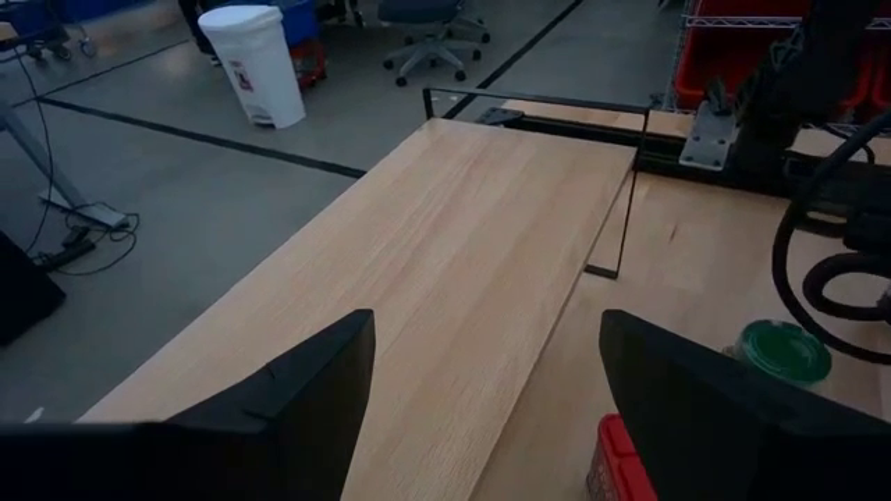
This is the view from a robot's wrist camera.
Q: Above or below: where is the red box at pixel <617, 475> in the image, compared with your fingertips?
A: below
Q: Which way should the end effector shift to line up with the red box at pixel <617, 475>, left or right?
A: right
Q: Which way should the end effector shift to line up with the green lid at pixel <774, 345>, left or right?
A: right
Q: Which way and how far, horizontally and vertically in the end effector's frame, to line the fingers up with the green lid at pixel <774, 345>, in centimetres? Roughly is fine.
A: right: 18 cm and down: 9 cm
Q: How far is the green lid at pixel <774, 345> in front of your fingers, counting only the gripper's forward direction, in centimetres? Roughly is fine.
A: around 13 cm
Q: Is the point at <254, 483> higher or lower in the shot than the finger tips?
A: lower
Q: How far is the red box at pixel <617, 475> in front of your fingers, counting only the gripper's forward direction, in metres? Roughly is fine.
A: around 0.10 m
